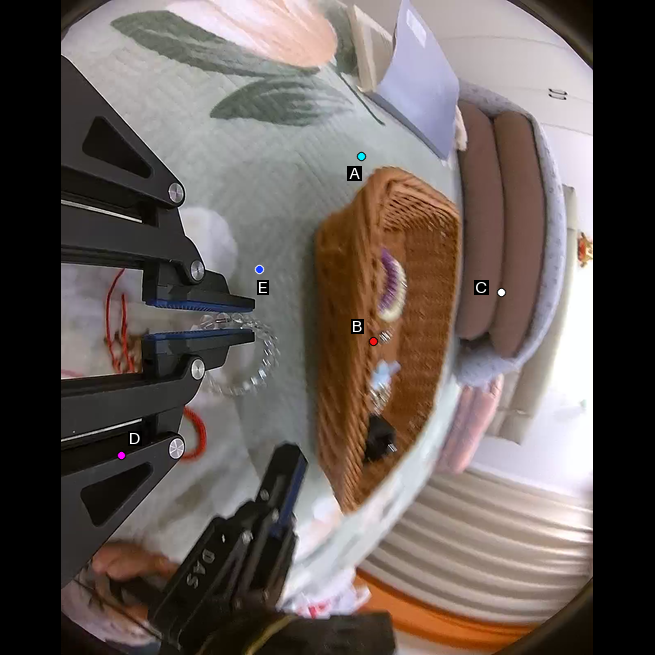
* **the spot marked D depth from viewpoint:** 4 cm
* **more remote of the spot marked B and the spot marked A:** the spot marked A
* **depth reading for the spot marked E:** 15 cm
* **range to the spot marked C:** 49 cm
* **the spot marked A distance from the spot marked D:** 25 cm
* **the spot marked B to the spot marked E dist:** 8 cm
